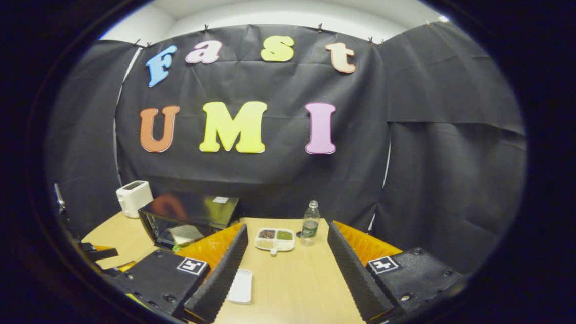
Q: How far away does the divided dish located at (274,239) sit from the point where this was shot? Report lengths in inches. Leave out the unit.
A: 22.6
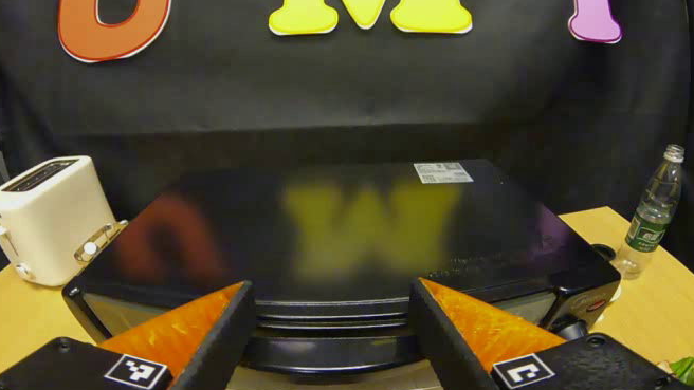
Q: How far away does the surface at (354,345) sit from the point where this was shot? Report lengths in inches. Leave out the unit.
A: 5.5
